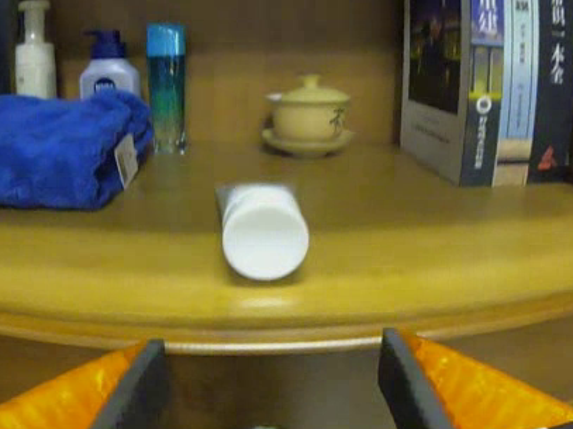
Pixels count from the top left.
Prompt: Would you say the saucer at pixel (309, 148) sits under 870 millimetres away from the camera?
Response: Yes

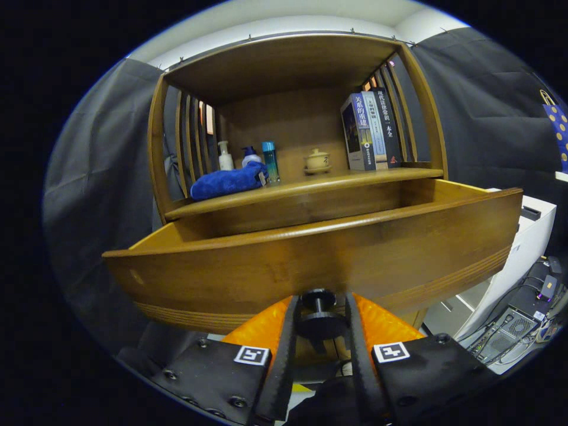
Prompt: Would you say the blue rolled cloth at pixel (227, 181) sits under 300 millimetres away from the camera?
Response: No

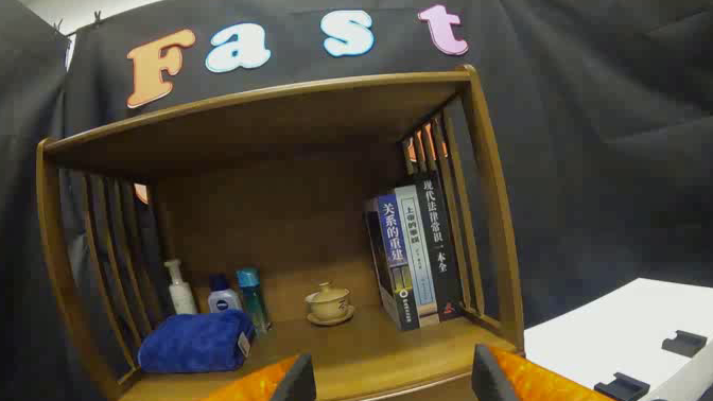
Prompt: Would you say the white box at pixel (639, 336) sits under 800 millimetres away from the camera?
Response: Yes

